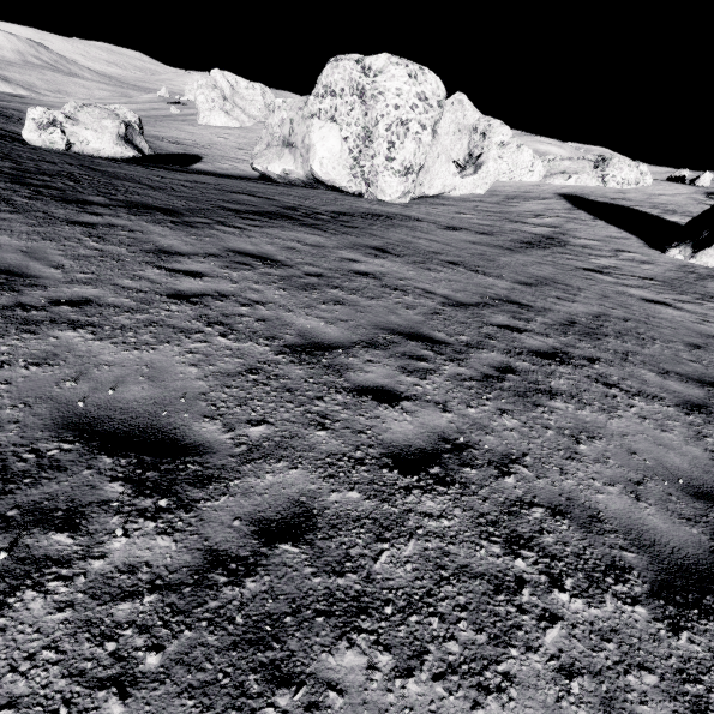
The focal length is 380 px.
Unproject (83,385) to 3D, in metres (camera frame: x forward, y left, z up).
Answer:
(3.42, 2.46, -0.26)

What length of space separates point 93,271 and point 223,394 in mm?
3638

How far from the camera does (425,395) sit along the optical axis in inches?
178

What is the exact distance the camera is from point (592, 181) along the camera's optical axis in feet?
117

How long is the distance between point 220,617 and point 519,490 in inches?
101

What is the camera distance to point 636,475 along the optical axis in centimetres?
400

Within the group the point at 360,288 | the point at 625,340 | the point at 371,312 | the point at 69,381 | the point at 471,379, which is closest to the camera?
the point at 69,381

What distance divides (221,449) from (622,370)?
6.66 metres

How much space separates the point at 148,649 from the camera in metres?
1.86

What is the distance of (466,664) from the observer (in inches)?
83.0

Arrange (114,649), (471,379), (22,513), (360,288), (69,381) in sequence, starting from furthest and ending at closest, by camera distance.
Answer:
(360,288), (471,379), (69,381), (22,513), (114,649)

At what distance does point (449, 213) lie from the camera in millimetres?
22691

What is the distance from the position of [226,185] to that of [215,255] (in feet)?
42.7

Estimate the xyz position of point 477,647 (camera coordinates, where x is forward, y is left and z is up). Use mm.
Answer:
(2198, -682, -1654)

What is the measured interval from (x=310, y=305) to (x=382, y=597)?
462cm

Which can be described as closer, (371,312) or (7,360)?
(7,360)

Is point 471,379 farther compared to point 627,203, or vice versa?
point 627,203

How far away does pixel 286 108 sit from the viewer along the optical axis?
1006 inches

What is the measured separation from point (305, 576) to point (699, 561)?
320 cm

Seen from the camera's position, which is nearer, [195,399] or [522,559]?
[522,559]

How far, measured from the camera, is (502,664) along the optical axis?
2.15m

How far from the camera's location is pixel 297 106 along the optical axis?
80.8 ft

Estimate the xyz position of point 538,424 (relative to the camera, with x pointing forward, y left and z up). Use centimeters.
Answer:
(449, -210, -78)
